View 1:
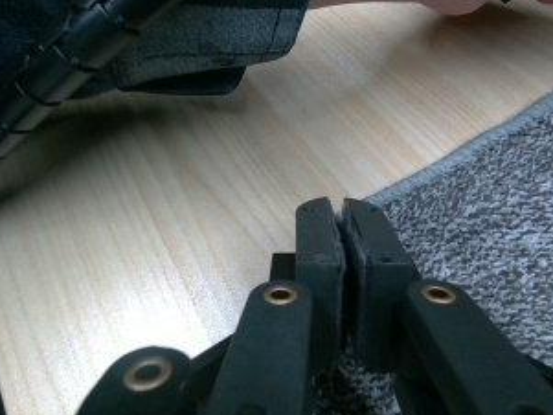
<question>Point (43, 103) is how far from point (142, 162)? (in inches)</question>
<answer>I'd say 1.5in.</answer>
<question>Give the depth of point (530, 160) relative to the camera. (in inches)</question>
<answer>Estimated at 4.9in.</answer>
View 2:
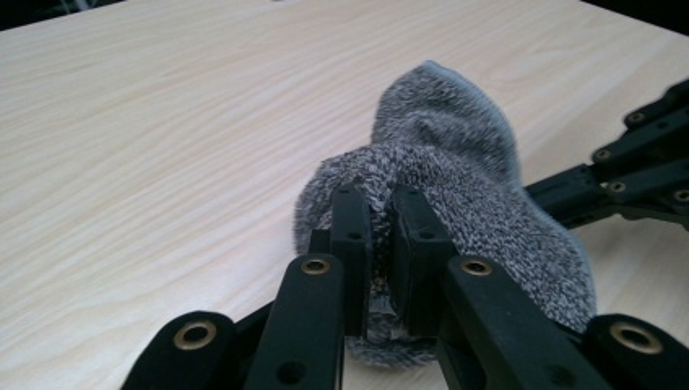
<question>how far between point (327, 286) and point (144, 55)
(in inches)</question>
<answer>Roughly 13.0in.</answer>
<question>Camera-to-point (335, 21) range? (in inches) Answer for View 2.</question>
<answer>13.9in, roughly.</answer>
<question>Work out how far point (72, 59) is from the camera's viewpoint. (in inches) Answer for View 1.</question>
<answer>3.9in, roughly.</answer>
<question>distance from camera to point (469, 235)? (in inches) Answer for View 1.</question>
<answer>That's 4.5in.</answer>
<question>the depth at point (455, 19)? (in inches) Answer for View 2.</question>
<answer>Roughly 14.1in.</answer>
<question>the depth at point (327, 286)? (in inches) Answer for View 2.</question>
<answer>Maybe 2.6in.</answer>
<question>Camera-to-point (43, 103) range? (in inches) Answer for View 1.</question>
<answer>4.1in from the camera.</answer>
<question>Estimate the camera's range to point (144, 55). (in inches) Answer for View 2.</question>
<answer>Estimated at 12.2in.</answer>
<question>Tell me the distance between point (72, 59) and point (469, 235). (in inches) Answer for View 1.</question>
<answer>Close to 4.6in.</answer>
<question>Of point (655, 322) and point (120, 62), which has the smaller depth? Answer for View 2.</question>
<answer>Point (655, 322), it seems.</answer>
